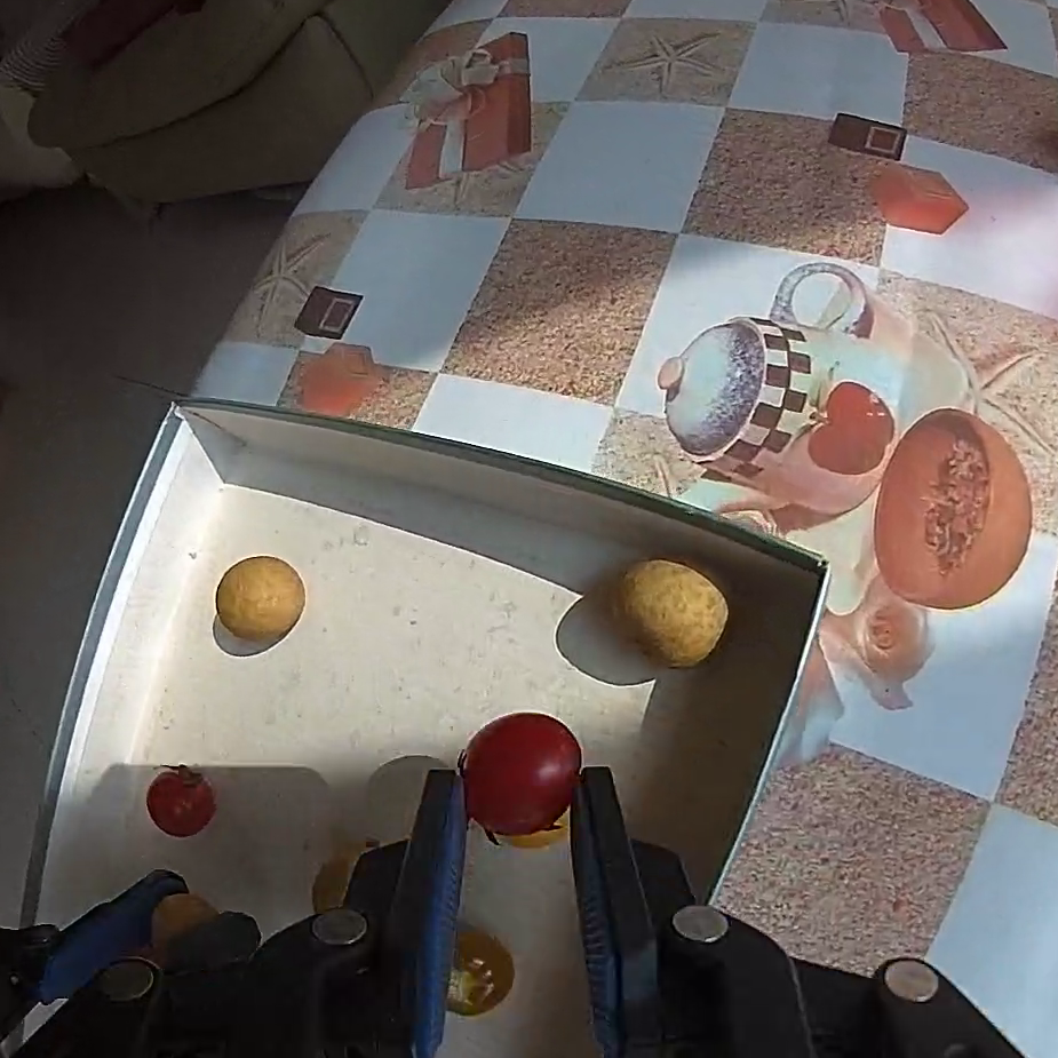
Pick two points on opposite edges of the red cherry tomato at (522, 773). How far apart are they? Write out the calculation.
Actual size ~ 2.1 cm
Edge pixels: (513, 713), (532, 834)
Size in pixels = sqrt((532 - 513)**2 + (834 - 713)**2) = 122 px
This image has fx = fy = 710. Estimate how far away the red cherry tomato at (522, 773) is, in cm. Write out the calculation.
Distance from the camera = focal length * actual size / size in pixels = 710 * 2.1 / 122 = 12.2 cm
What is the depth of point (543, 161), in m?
0.220
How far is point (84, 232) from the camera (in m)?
1.611
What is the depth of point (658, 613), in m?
0.148
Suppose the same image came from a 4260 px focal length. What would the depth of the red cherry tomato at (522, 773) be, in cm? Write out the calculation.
Distance from the camera = focal length * actual size / size in pixels = 4260 * 2.1 / 122 = 73.3 cm
